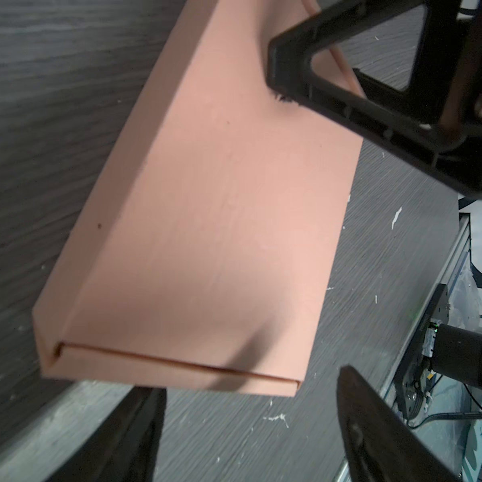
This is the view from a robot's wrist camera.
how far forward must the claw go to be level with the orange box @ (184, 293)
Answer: 0.2 inches
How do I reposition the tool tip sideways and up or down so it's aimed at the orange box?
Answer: 0.8 inches left and 1.3 inches up
